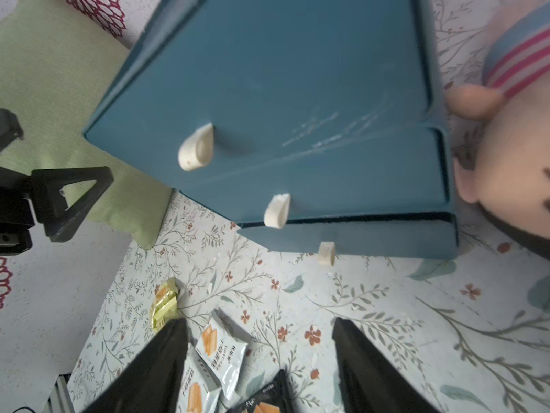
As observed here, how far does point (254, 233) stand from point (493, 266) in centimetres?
19.7

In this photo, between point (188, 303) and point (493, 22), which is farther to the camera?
point (188, 303)

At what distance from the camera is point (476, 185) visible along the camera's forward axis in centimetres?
15.1

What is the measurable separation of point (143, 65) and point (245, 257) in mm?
272

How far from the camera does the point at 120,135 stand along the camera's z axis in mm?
136

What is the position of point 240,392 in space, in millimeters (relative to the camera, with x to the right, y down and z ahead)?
(-39, 193, 258)

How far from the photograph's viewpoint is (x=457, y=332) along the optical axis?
179 millimetres

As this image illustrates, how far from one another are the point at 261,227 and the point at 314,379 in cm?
14.0

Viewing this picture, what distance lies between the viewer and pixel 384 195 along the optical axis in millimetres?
141

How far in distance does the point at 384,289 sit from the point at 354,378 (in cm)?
15.6

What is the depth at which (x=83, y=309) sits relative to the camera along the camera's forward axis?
1.916ft

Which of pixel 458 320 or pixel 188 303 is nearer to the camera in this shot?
pixel 458 320

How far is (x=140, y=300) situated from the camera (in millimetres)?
455

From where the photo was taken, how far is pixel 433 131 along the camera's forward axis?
0.307 feet

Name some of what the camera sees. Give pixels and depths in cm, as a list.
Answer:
- bottom handle (327, 252): 21.3 cm

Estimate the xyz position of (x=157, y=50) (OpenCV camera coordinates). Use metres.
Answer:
(-0.045, -0.055, 0.083)

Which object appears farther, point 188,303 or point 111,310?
point 111,310

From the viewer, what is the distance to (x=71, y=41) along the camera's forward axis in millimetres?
427
